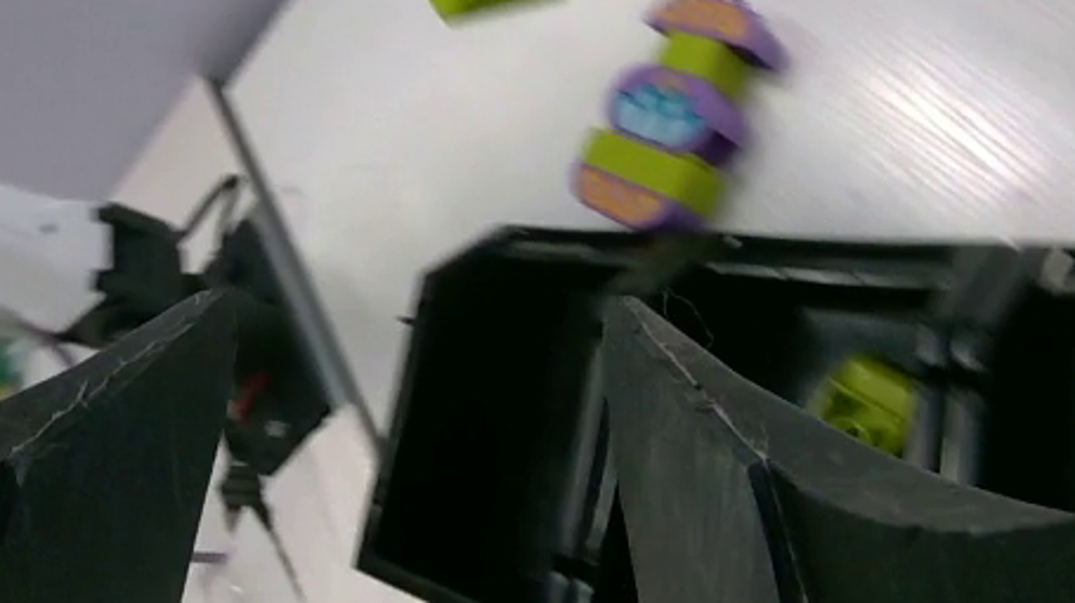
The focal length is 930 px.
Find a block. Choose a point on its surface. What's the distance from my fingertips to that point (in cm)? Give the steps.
Where the fingertips would meet: at (415, 311), depth ≈ 14.9 cm
Block: at (643, 187), depth ≈ 43.3 cm
Forward = object depth - fingertip depth = 43.3 - 14.9 = 28.4 cm
Right of the fingertips ≈ 9.6 cm
Down from the fingertips ≈ -2.2 cm
Total distance = √(forward² + right² + down²) = √(28.4² + 9.6² + (-2.2)²) = 30.1 cm
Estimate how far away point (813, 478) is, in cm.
7.5
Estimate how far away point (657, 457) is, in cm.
10.7
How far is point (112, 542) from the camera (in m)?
0.10
